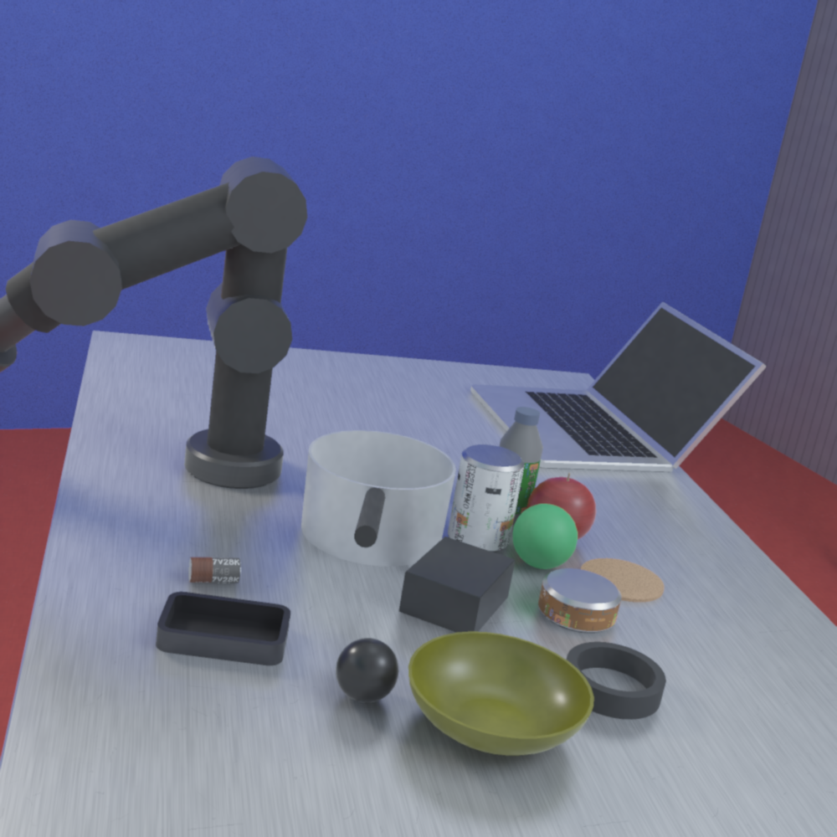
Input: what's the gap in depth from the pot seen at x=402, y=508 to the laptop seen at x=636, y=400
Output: 1.9 feet.
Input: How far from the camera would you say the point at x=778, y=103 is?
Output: 13.9 feet.
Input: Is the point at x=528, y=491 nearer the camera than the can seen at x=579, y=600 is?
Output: No.
